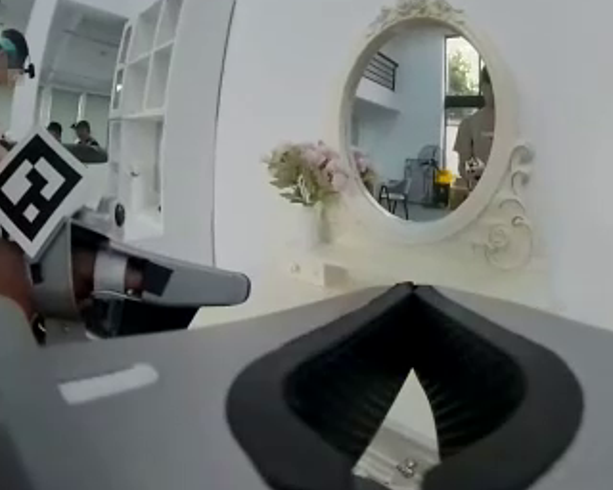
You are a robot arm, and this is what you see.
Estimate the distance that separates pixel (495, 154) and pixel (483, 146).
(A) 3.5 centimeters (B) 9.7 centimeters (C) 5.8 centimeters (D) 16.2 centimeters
(C)

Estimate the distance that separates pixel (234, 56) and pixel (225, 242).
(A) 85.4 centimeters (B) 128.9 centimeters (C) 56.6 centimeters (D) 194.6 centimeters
(A)

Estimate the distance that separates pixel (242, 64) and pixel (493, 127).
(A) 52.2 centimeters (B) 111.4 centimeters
(B)

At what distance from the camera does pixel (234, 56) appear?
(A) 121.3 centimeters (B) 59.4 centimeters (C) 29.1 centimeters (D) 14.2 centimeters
(A)

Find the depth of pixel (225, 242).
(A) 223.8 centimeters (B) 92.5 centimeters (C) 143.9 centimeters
(C)

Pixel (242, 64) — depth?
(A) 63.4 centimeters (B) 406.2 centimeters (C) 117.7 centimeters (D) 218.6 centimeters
(C)

